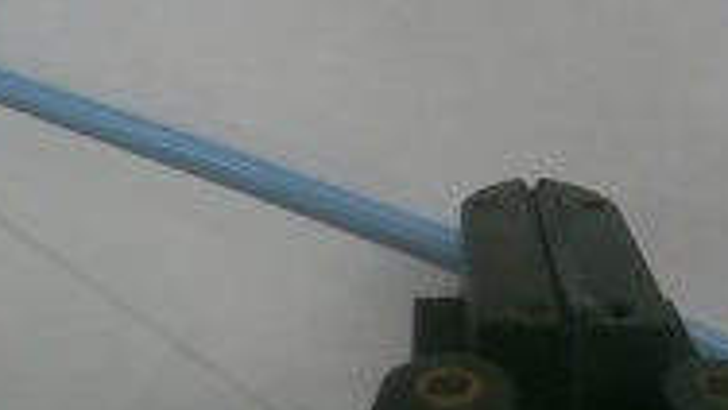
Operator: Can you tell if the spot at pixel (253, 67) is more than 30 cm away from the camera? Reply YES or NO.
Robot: NO
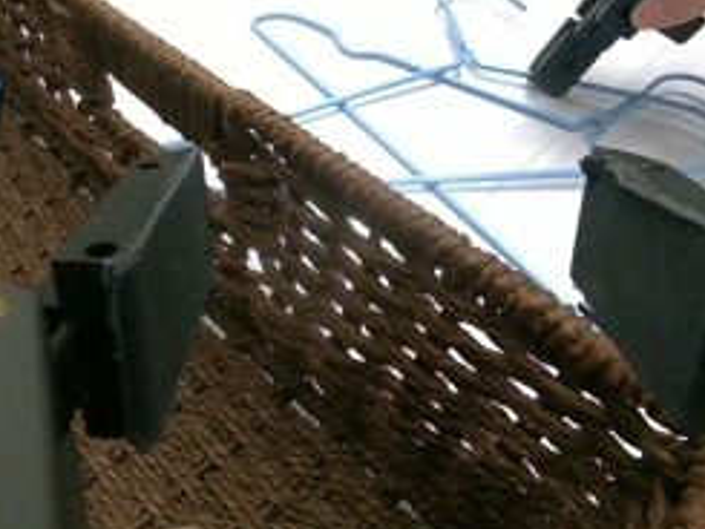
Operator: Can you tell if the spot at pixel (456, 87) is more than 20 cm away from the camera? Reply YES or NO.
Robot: YES
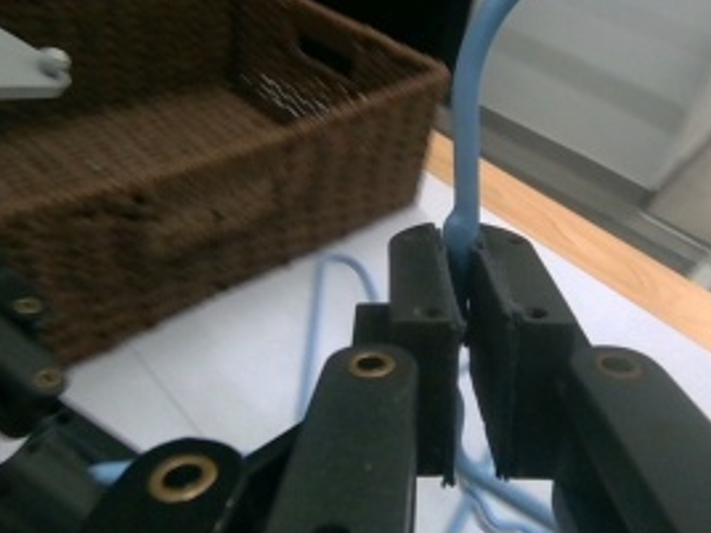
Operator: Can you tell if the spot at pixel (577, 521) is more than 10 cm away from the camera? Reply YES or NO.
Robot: NO
